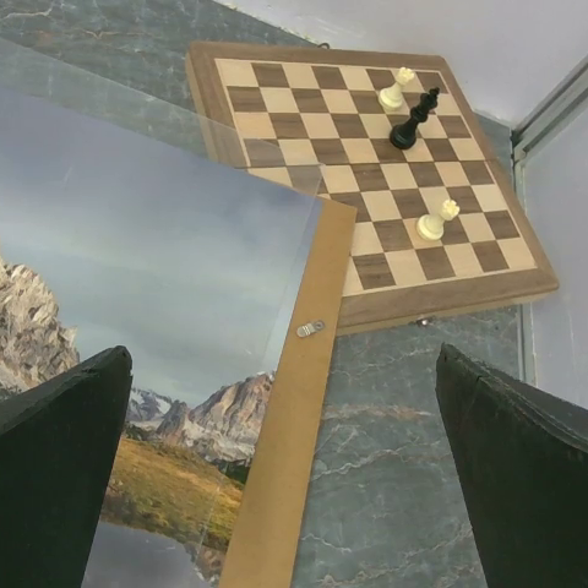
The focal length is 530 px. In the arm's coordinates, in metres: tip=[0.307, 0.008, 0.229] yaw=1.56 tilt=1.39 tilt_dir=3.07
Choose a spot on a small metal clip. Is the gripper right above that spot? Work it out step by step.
Small metal clip: at (311, 327)
Spot straight below the gripper: (179, 475)
Gap right in the image ≈ 0.082 m
Gap up in the image ≈ 0.104 m
Image right, in the arm's axes = (cos(yaw), sin(yaw)) = (cos(1.56), sin(1.56)) = (0.011, 1.000)
Image up, in the arm's axes = (-sin(yaw), cos(yaw)) = (-1.000, 0.011)
Move = gap right × image right + gap up × image up = 0.082 × (0.011, 1.000) + 0.104 × (-1.000, 0.011) = (-0.103, 0.083) m
New position = tip + move = (0.307, 0.008) + (-0.103, 0.083) = (0.204, 0.091) m
Distance to move = √((-0.103)² + 0.083²) = 0.132 m
Lined up (within 0.02 m)? 0.132 ≥ 0.02, so no
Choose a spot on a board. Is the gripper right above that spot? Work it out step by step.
Board: at (293, 94)
Spot straight below the gripper: (179, 475)
Gap right in the image ≈ 0.069 m
Gap up in the image ≈ 0.333 m
Image right, in the arm's axes = (cos(yaw), sin(yaw)) = (cos(1.56), sin(1.56)) = (0.011, 1.000)
Image up, in the arm's axes = (-sin(yaw), cos(yaw)) = (-1.000, 0.011)
Move = gap right × image right + gap up × image up = 0.069 × (0.011, 1.000) + 0.333 × (-1.000, 0.011) = (-0.332, 0.073) m
New position = tip + move = (0.307, 0.008) + (-0.332, 0.073) = (-0.025, 0.081) m
Distance to move = √((-0.332)² + 0.073²) = 0.340 m
Lined up (within 0.02 m)? 0.340 ≥ 0.02, so no
